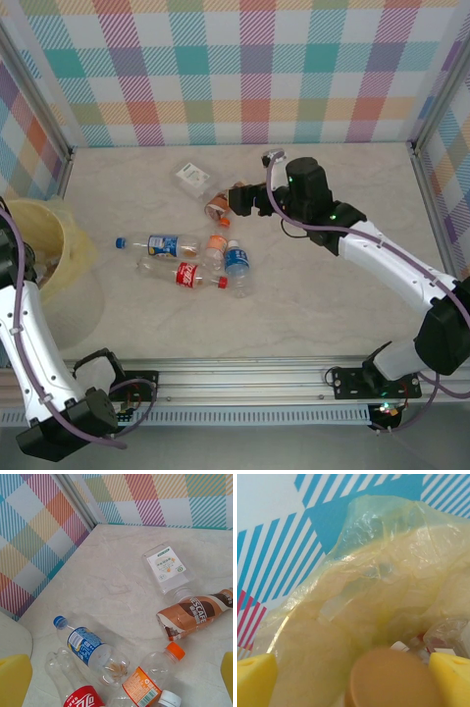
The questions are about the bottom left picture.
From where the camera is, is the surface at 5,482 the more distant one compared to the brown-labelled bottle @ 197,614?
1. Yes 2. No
1
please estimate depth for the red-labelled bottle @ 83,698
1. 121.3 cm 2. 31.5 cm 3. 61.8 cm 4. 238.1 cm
2
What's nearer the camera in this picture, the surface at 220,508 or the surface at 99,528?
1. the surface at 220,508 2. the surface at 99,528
1
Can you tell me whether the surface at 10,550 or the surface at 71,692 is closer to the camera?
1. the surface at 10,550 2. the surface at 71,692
2
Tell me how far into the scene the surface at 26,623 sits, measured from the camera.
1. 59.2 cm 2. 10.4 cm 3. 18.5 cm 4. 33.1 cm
1
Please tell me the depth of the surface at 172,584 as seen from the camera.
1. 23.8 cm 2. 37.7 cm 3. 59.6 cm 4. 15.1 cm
2
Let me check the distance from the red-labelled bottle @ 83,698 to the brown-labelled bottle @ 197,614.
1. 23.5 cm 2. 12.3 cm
1
